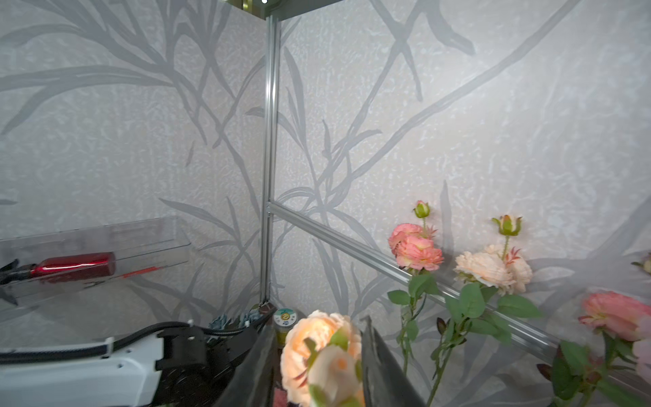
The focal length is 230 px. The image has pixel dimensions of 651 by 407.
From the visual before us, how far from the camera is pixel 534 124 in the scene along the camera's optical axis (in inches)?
14.27

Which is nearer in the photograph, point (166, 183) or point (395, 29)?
point (395, 29)

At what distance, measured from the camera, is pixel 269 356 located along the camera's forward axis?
3.00 inches

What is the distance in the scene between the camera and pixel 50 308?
521 mm

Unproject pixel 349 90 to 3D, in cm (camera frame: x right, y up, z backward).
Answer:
(8.1, 27.1, -58.0)

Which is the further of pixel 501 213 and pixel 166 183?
pixel 166 183

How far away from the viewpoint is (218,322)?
69.2cm

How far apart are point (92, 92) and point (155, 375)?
21.13 inches

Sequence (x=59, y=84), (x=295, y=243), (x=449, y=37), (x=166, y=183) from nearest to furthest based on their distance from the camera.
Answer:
(x=449, y=37), (x=59, y=84), (x=166, y=183), (x=295, y=243)

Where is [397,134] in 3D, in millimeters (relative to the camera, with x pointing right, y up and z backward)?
(180, 149, -516)

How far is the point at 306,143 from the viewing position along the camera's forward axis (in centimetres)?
71.1

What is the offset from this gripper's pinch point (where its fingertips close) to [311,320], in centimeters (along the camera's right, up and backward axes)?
(-0.5, -1.7, -4.8)

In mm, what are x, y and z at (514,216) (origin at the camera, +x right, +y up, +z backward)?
(312, -17, -362)

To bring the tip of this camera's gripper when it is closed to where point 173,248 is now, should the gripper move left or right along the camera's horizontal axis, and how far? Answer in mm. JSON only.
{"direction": "left", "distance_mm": 353}

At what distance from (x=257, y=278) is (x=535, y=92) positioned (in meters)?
0.952

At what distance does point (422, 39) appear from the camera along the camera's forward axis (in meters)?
0.448

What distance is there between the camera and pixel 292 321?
0.755 m

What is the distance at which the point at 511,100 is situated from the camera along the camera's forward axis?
1.235ft

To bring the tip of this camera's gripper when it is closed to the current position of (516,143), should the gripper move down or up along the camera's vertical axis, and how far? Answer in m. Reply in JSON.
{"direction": "up", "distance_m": 0.147}

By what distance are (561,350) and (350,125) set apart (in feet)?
1.770

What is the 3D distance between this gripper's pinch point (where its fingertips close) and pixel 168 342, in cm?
33.5

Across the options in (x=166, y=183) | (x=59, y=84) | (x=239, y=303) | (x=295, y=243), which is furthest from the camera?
(x=239, y=303)

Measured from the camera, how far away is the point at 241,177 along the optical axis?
2.570ft

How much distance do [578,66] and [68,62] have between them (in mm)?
868

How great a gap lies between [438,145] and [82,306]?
89.9 centimetres

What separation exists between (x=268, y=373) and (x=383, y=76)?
1.861ft

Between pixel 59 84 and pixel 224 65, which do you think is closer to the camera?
pixel 59 84
